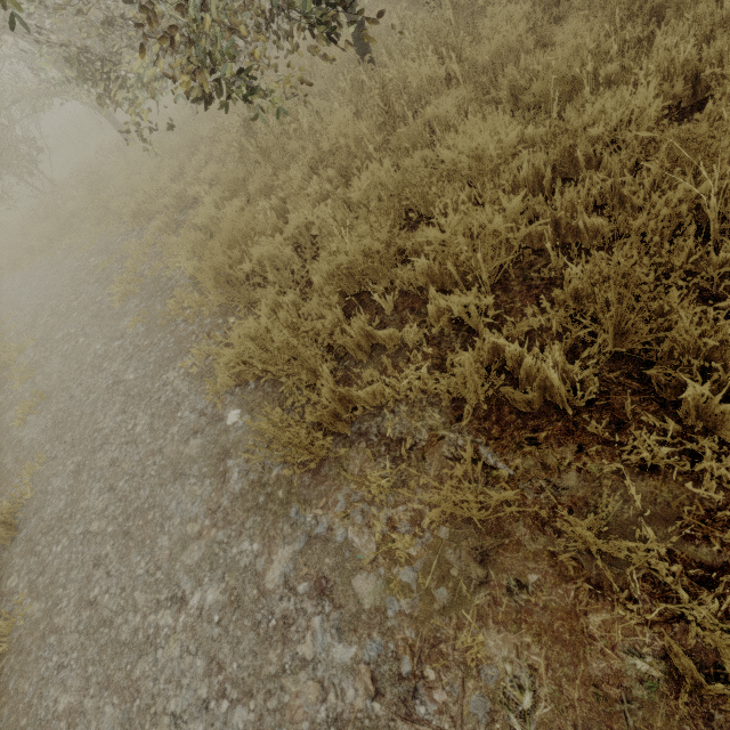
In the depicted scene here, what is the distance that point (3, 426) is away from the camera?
533 centimetres

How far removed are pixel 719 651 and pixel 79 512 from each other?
15.0ft

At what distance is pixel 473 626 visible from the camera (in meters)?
1.74

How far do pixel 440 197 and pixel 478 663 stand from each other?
3330mm

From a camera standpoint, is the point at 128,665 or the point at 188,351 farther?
the point at 188,351

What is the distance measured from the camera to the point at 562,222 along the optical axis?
2732mm

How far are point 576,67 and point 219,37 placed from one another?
314 centimetres

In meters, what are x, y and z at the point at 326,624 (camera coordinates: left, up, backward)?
(0.21, -1.43, -2.01)

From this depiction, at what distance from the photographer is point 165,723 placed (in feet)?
6.81

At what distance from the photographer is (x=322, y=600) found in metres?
2.09

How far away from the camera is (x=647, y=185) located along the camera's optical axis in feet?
7.19

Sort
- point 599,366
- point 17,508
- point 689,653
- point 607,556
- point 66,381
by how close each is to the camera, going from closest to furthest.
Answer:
point 689,653
point 607,556
point 599,366
point 17,508
point 66,381

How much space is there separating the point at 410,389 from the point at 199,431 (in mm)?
2061

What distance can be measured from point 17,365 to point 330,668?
7815 millimetres

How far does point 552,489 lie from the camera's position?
1919mm

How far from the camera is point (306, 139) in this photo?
5.76 metres

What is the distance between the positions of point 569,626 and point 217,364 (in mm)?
3479

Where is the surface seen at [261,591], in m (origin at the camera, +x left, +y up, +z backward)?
(0.64, -1.41, -2.28)

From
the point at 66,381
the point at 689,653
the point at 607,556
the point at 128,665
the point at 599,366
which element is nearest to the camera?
the point at 689,653

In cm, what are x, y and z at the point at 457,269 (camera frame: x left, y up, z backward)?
(-72, 74, -283)

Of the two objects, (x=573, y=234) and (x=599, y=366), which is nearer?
(x=599, y=366)

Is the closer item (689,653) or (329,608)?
(689,653)

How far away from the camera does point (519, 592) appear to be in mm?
1736
